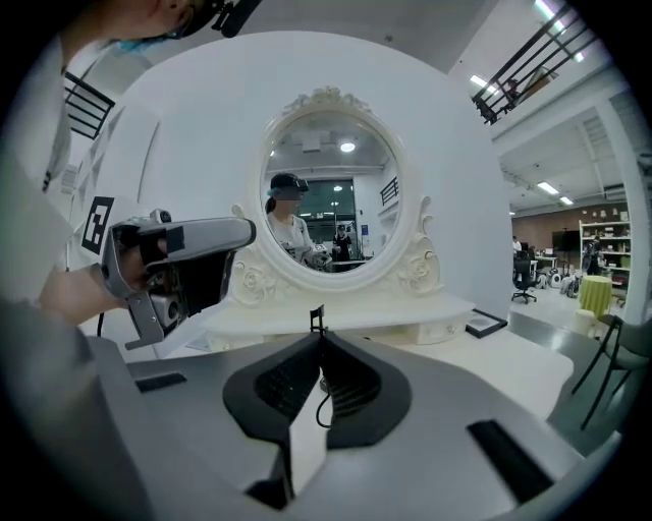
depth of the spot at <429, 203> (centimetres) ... 41.6
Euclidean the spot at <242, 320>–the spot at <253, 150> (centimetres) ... 51.5
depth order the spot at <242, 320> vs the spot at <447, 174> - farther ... spot at <447, 174>
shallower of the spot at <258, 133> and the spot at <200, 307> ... spot at <200, 307>
